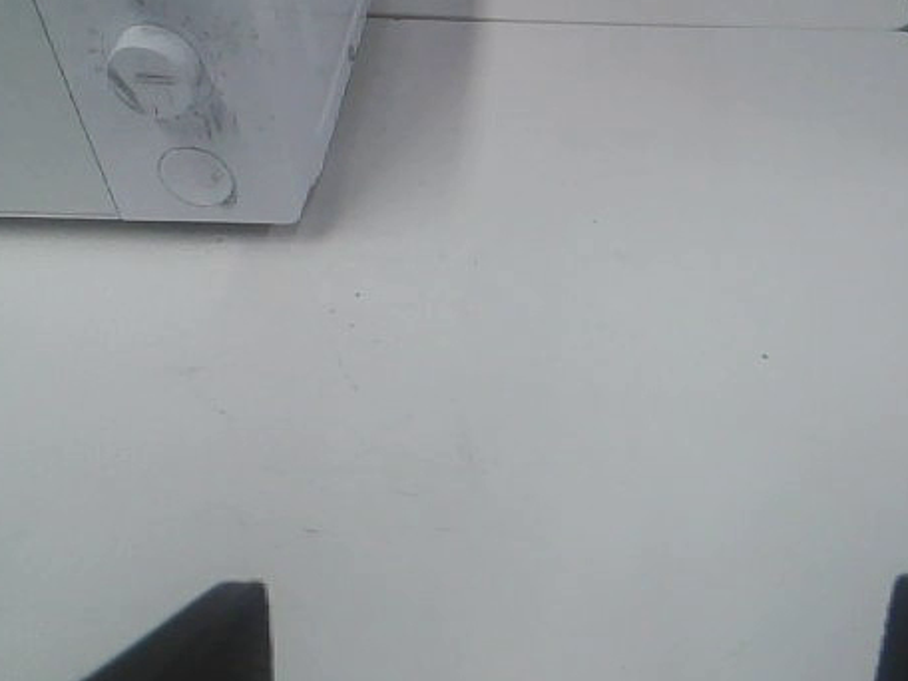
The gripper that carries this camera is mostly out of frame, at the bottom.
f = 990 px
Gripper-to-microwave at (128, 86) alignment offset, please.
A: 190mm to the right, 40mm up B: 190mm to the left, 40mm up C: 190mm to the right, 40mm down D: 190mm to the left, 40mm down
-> B: 190mm to the left, 40mm up
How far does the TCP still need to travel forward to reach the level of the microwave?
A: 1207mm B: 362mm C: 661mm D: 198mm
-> B: 362mm
